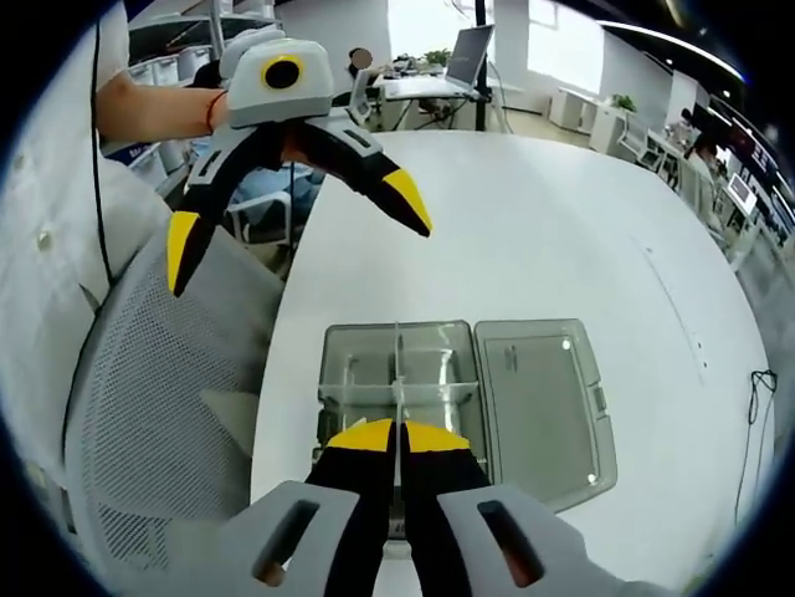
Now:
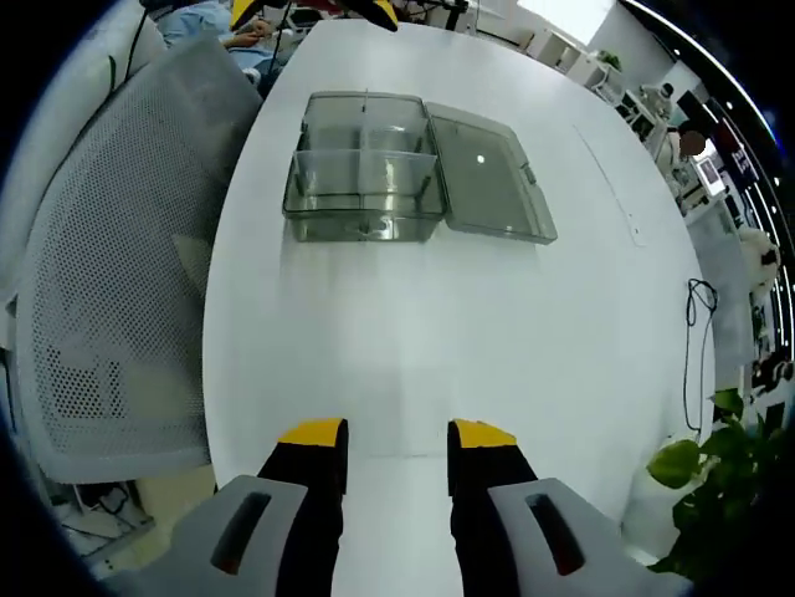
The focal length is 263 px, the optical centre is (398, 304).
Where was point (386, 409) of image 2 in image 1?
out of view
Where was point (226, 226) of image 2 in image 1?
[259, 479]
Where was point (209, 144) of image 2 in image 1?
[225, 363]
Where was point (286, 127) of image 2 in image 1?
[308, 346]
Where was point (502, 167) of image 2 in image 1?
[567, 396]
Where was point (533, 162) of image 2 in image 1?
[602, 343]
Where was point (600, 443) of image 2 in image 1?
out of view
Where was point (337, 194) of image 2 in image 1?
hidden
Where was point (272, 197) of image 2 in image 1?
[302, 457]
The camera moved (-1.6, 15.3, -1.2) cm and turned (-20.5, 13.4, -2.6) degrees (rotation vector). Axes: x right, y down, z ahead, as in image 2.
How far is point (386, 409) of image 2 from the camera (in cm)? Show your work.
Match in image 1: out of view, so can't triangulate
Depth: about 17.7 cm
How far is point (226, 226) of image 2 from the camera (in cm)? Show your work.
Match in image 1: (259, 479)
Lens distortion: too large to triangulate
Depth: about 19.1 cm
